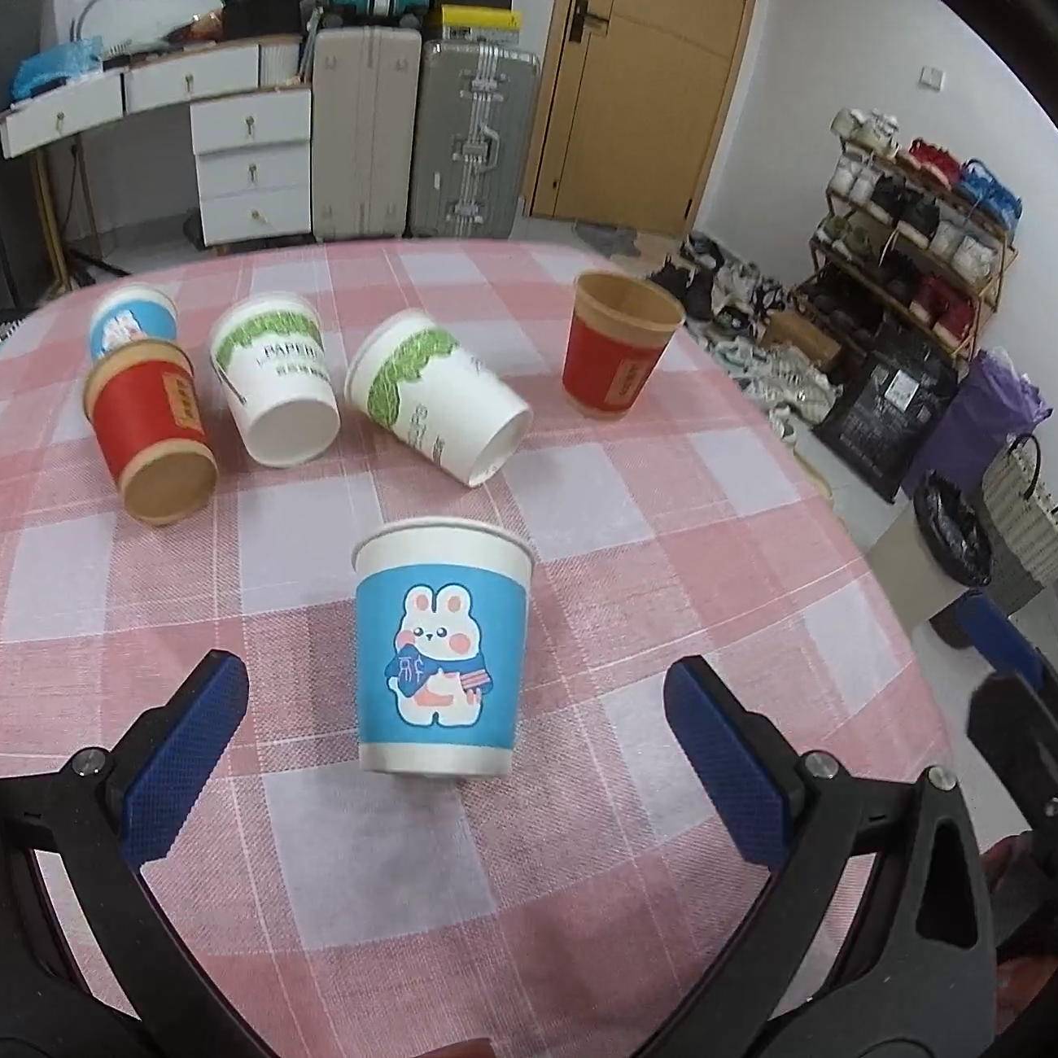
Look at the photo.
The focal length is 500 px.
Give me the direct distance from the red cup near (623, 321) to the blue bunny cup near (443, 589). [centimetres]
About 20 cm, straight-line.
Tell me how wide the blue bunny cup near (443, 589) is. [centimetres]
About 6 cm, judging by the image.
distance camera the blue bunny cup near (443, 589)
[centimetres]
Close to 16 cm.
